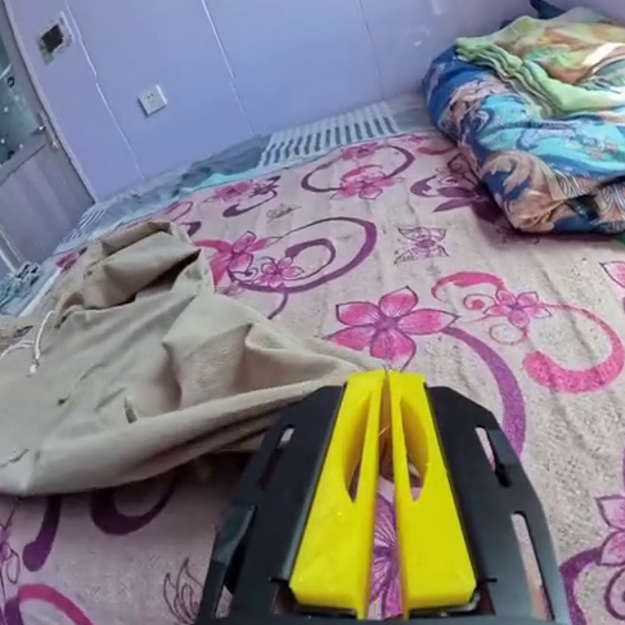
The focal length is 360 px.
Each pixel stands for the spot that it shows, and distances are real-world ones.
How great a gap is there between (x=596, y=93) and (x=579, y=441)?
0.536 m

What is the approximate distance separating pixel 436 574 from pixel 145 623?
295 mm

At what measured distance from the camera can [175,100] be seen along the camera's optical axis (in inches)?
54.58

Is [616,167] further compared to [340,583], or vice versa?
[616,167]

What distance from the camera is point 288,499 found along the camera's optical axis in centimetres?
7.3

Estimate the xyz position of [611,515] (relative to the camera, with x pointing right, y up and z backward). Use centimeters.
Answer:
(19.3, -12.8, -15.7)

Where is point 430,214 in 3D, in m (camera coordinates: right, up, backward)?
(0.174, 0.156, -0.534)

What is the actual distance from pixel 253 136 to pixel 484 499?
162.6 cm

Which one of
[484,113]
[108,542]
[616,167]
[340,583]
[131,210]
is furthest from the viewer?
[131,210]

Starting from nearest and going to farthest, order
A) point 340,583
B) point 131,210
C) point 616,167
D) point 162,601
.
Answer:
point 340,583 < point 162,601 < point 616,167 < point 131,210

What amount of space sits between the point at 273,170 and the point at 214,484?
2.919ft

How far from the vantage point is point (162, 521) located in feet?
0.881

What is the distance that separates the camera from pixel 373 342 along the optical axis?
1.176ft

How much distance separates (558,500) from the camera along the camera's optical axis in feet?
0.597

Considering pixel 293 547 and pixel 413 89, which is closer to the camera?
pixel 293 547

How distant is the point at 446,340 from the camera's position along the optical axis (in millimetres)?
333

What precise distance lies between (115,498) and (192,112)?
1.538 metres

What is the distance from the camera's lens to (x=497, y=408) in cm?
26.0

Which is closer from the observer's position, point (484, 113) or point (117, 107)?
point (484, 113)

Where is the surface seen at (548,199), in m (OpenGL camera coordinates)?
(0.277, 0.150, -0.374)

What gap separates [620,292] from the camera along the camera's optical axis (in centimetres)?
30.3

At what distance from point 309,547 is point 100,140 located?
76.66 inches

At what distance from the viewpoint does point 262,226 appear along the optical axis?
2.224 feet
